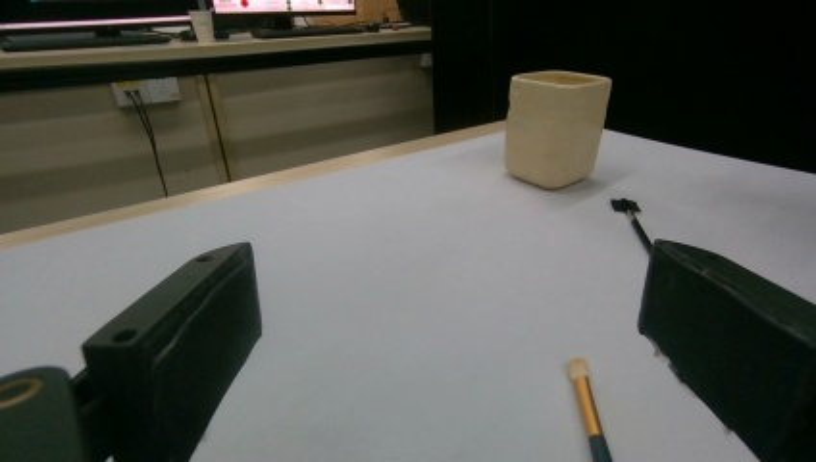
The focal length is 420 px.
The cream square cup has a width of 3.8 inches.
